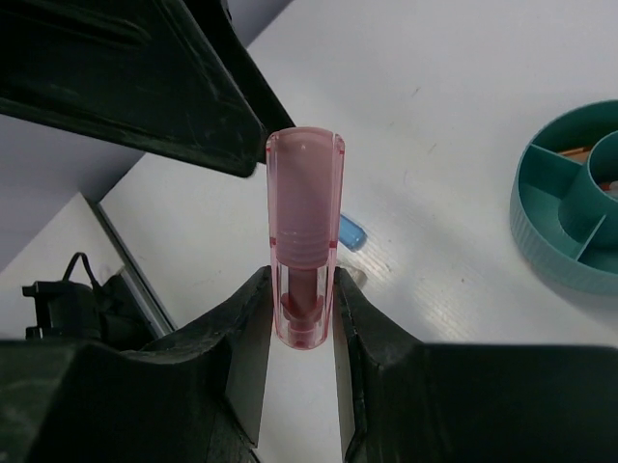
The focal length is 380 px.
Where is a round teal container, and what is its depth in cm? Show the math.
Pixel: (563, 216)
Edges: (563, 115), (563, 284)
Span in pixels = 284 − 115 = 169 px
Actual span ≈ 14.3 cm
Depth = focal length × actual span ÷ span in pixels = 380 × 14.3 ÷ 169 = 32.2 cm
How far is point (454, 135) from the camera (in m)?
0.444
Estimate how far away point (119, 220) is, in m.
0.593
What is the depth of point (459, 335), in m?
0.369
